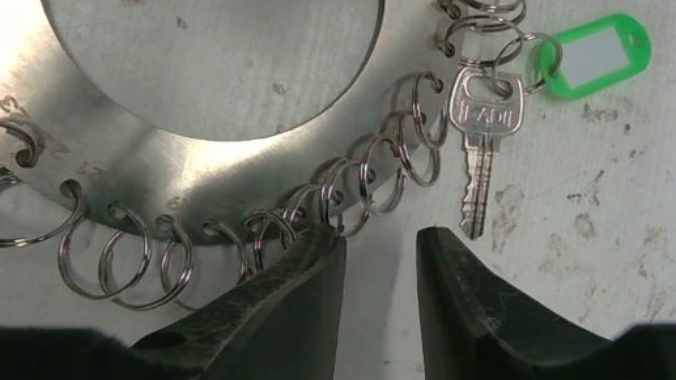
Q1. The green tag at (607, 56): how wide?
A: 61 millimetres B: 36 millimetres C: 103 millimetres D: 22 millimetres
A1. D: 22 millimetres

